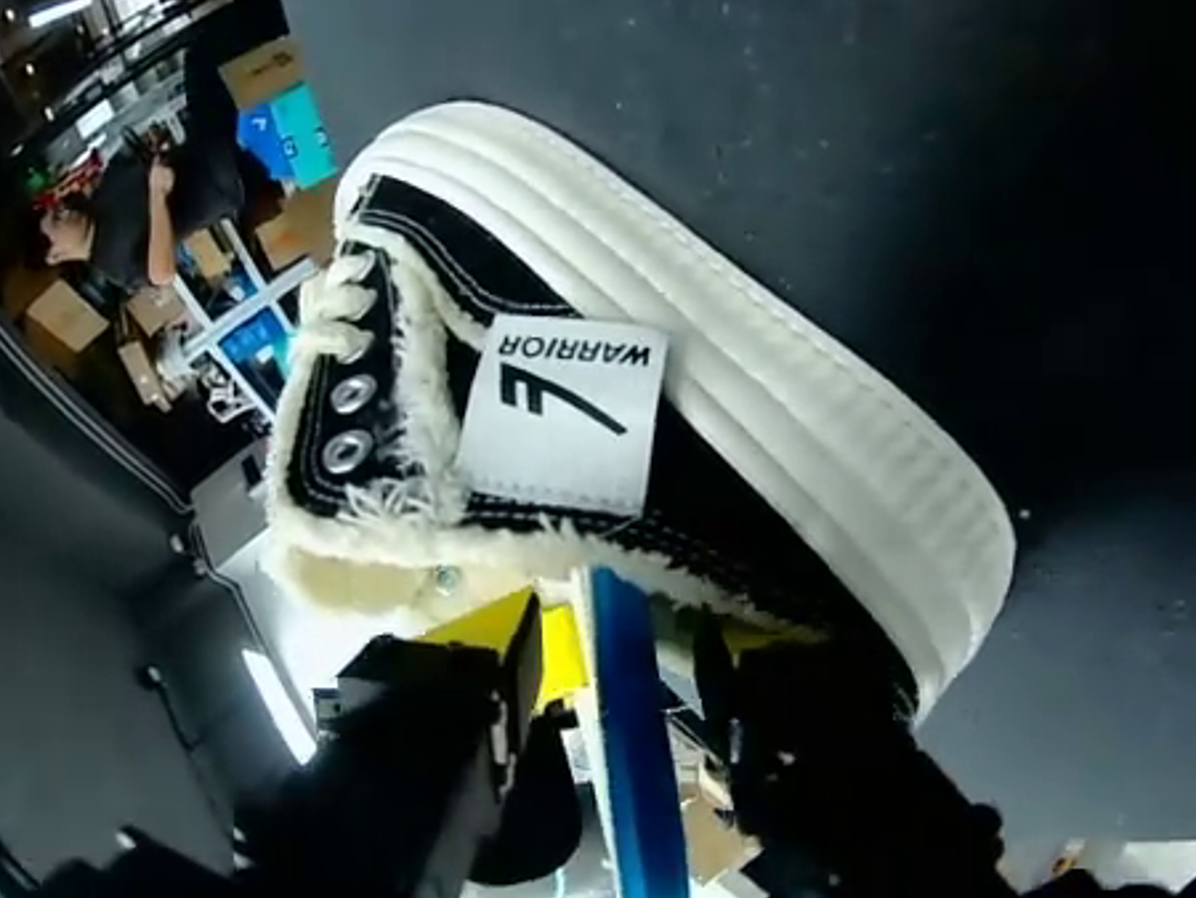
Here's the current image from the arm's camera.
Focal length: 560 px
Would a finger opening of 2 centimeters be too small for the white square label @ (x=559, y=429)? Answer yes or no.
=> Yes
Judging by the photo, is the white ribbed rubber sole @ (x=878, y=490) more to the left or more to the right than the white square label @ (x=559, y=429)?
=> Right
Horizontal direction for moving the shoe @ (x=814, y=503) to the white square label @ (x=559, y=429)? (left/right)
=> Left
